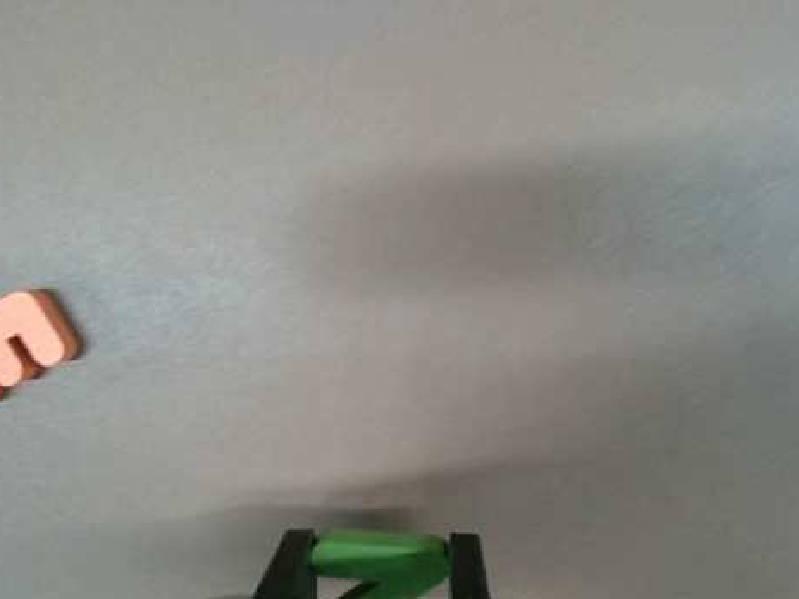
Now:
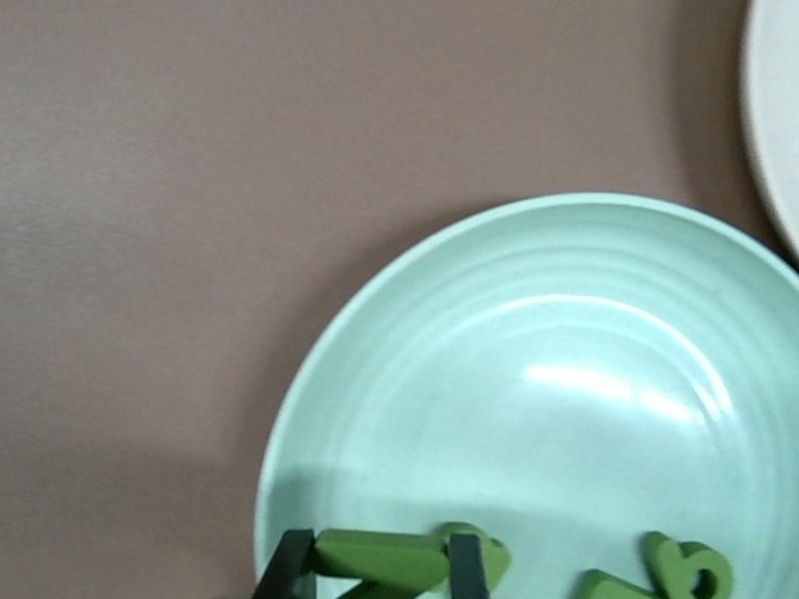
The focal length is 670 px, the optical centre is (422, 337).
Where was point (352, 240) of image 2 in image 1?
out of view
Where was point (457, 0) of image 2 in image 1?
out of view
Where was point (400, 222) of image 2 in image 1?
out of view
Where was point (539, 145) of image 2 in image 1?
out of view
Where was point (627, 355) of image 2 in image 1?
out of view
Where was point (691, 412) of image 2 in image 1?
out of view
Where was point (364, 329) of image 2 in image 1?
out of view
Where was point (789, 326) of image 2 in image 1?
out of view
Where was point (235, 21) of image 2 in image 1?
out of view
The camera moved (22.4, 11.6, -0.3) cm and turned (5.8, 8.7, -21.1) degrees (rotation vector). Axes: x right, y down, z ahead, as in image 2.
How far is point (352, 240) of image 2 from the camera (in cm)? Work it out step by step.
Match in image 1: out of view, so can't triangulate
Estimated depth ≈ 21.2 cm
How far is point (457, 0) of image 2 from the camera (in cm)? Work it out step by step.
Match in image 1: out of view, so can't triangulate
Estimated depth ≈ 21.3 cm
